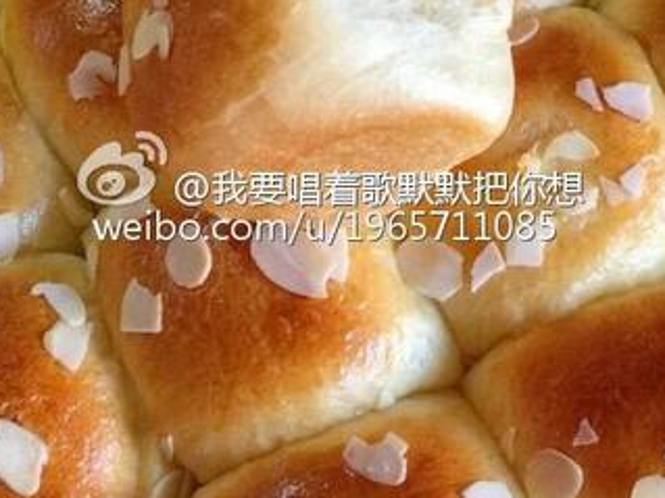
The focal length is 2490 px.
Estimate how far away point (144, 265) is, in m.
0.435
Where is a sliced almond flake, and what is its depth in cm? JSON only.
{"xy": [301, 263], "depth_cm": 43.0}
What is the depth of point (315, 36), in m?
0.389
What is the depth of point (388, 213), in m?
0.440
